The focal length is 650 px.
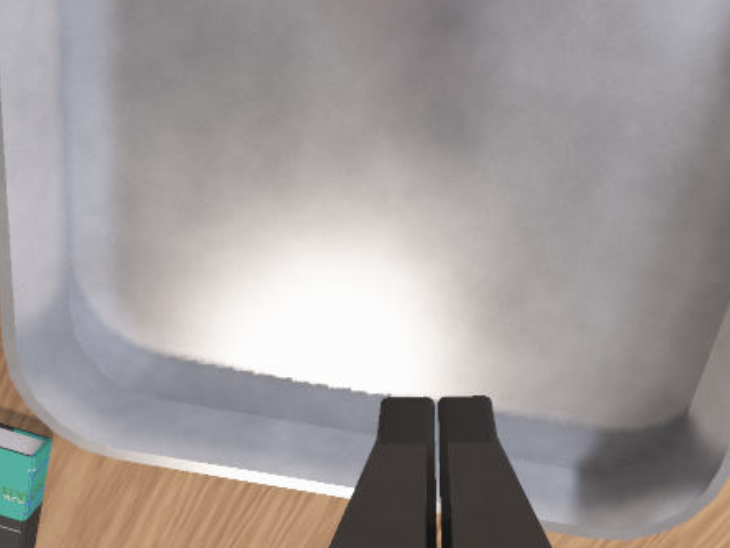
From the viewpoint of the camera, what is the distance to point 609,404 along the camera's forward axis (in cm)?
28.1

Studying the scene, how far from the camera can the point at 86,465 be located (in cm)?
33.0

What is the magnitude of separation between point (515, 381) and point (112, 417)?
0.175 metres

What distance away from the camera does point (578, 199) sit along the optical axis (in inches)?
9.80

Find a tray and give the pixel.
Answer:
(427, 210)

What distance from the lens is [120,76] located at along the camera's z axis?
0.832 feet

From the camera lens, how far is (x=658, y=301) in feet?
0.854

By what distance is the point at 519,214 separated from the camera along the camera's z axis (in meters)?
0.254

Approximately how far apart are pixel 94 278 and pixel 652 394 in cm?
24.7

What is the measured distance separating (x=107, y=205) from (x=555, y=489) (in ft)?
0.740

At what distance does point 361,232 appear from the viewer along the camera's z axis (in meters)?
0.265

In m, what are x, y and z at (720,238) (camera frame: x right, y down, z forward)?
(0.142, -0.014, 0.248)

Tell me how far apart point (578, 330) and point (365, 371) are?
0.095 metres

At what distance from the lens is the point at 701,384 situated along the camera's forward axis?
0.270 m

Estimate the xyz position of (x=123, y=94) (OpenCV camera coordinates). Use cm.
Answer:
(-9.2, -6.9, 25.6)
